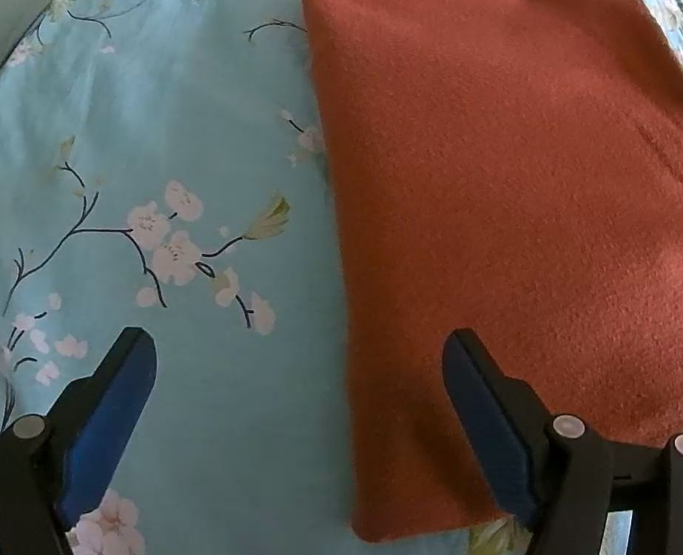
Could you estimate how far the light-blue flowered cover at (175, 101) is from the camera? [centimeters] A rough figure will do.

Roughly 25cm.

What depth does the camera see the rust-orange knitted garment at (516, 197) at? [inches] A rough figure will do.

Depth: 7in.

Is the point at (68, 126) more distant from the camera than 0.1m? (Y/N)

Y

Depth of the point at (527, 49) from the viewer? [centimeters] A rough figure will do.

Roughly 21cm from the viewpoint.

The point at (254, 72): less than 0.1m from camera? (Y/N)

N

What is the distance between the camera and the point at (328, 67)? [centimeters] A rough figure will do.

It's 21cm away.

